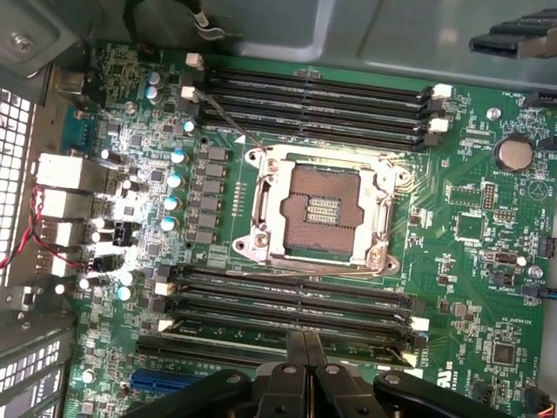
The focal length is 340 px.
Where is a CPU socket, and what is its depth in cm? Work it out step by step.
Location: (324, 200)
Endpoints: (253, 202), (389, 219)
Apparent span = √((389 - 253)² + (219 - 202)²) = 137 px
True span ≈ 8.4 cm
Distance from the camera = focal length · true span / apparent span = 340 · 8.4 / 137 = 20.8 cm
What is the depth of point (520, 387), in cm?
20.5
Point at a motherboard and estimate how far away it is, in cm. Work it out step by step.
Location: (374, 211)
Endpoints: (84, 230), (551, 230)
Apparent span = 551 - 84 = 467 px
True span ≈ 29.2 cm
Distance from the camera = focal length · true span / apparent span = 340 · 29.2 / 467 = 21.3 cm
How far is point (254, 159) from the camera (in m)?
0.218
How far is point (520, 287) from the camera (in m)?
0.208
